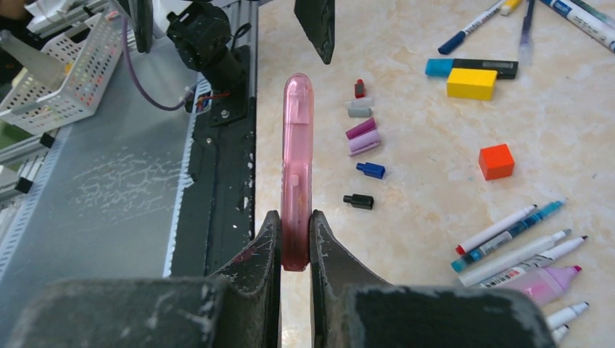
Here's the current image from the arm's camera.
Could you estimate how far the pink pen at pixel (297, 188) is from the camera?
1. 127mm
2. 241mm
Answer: 1.
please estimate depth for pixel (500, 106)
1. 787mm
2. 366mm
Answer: 2.
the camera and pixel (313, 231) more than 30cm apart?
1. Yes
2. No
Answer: 2.
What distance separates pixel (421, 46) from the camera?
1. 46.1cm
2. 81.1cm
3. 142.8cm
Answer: 1.
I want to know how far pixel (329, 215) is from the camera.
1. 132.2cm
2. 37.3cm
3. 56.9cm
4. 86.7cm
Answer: 2.
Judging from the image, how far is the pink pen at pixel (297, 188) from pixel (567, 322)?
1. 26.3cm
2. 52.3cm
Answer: 1.
